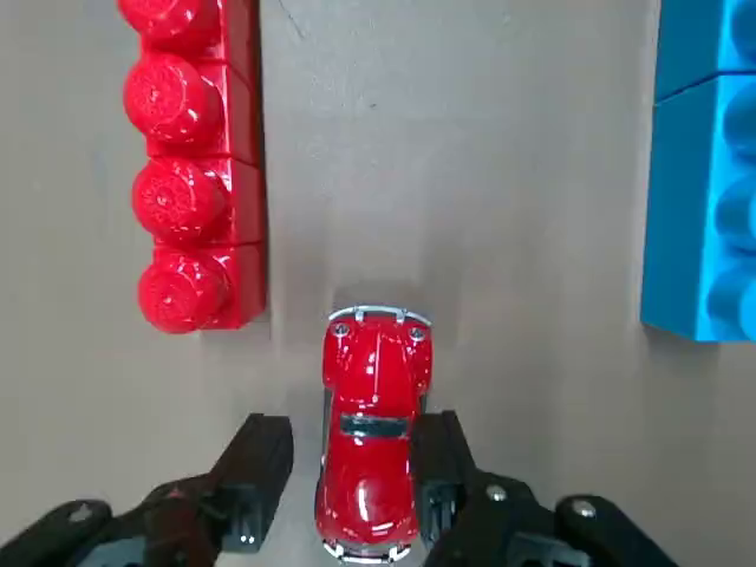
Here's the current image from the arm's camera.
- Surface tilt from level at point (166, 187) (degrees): 10
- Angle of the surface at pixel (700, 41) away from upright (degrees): 2
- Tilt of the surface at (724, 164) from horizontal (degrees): 39
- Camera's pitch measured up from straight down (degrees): 7
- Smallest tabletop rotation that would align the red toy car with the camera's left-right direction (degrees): 86
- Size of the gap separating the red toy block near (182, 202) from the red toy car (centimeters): 4.2
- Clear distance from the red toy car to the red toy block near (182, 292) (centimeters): 2.8
